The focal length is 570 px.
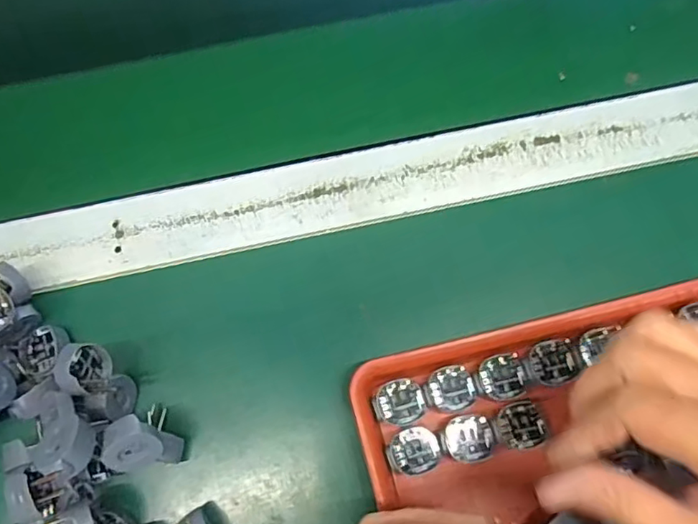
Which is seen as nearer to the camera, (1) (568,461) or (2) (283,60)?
(1) (568,461)

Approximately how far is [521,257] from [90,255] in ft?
1.151

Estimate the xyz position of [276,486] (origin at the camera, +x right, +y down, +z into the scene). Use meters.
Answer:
(-0.041, 0.125, 0.314)

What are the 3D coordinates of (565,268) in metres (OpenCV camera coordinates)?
(0.181, 0.005, 0.489)

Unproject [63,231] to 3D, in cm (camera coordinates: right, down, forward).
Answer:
(-18.2, -1.9, 34.7)

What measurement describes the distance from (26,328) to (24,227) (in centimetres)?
6.9

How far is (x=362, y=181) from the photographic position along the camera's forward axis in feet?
1.205

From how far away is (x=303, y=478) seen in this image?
31.6cm

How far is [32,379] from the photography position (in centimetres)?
31.1

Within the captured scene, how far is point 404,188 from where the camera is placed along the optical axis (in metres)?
0.369

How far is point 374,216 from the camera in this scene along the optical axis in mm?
364

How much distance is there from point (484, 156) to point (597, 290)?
178mm

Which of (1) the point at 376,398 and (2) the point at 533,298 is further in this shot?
(2) the point at 533,298

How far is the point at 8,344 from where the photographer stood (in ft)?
1.017

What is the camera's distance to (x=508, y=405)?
1.058 feet

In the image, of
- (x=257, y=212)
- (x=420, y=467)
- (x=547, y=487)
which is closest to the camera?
(x=547, y=487)

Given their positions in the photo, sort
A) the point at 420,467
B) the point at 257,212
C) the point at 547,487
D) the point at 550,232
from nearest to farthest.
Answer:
1. the point at 547,487
2. the point at 420,467
3. the point at 257,212
4. the point at 550,232

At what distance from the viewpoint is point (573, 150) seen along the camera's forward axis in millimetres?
383

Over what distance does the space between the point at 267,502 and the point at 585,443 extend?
0.168m

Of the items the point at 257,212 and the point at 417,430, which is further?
the point at 257,212

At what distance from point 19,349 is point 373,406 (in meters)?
0.206

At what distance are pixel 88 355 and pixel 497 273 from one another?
13.99 inches

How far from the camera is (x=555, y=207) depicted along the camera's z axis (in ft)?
1.566
